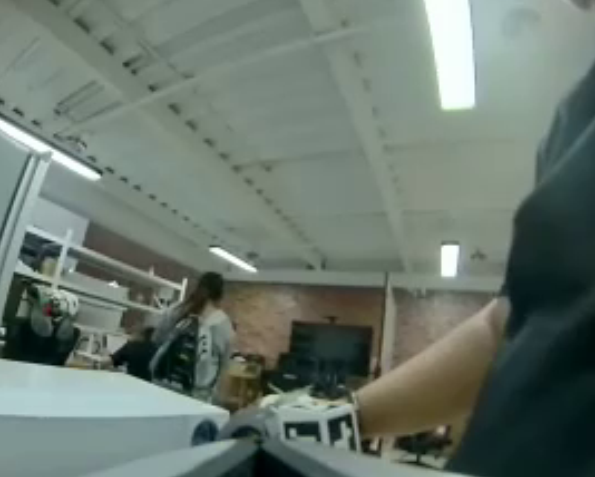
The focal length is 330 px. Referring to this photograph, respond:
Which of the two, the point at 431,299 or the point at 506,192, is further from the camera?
the point at 431,299

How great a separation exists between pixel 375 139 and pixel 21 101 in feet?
10.505

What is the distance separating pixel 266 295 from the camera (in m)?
4.665

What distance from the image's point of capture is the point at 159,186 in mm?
3874

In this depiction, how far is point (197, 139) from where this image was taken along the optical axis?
9.650ft

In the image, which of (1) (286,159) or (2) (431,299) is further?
(2) (431,299)

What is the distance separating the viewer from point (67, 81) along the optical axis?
2291 mm

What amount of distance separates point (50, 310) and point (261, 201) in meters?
2.672

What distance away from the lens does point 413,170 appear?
308.3 centimetres

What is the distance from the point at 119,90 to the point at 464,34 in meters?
2.180

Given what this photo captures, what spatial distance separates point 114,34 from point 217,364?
2332 mm

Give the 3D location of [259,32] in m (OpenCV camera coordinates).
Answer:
(-0.199, -1.274, 1.931)

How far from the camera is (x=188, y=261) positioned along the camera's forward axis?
443.9 cm

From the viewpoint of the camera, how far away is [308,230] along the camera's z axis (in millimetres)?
4537

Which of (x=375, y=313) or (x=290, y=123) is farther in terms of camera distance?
(x=375, y=313)

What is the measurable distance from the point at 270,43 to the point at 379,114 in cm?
96.6

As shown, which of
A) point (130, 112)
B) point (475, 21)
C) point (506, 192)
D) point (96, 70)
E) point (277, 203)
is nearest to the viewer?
point (475, 21)

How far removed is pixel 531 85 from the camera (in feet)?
6.392

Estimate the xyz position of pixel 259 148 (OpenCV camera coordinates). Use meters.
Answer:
(-0.336, -0.839, 3.080)

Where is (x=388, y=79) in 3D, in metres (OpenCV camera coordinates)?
(0.617, -1.054, 2.169)

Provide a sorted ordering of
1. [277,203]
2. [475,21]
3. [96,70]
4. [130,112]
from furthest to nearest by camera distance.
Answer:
1. [277,203]
2. [130,112]
3. [96,70]
4. [475,21]

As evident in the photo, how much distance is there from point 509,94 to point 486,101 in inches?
6.15

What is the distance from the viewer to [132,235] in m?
4.147
